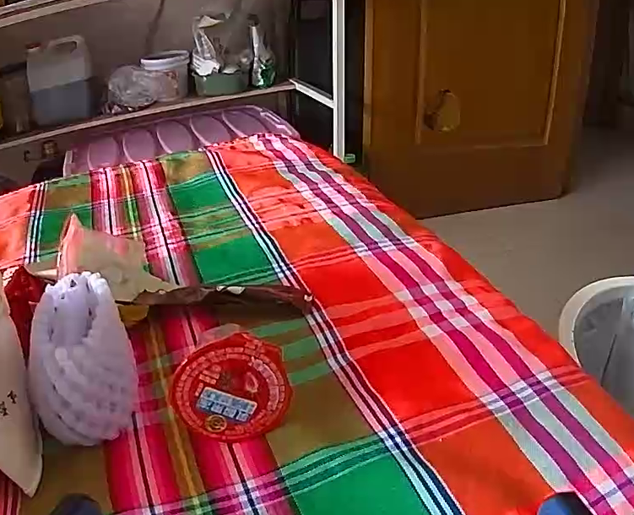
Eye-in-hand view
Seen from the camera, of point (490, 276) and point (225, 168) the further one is point (490, 276).
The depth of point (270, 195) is 0.40 m.
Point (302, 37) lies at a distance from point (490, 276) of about 0.79 m.
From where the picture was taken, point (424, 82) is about 1.29 m away.
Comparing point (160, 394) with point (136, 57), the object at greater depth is point (136, 57).
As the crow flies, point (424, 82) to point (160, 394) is 1.24 m.
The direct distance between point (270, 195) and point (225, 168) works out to 0.07 m.
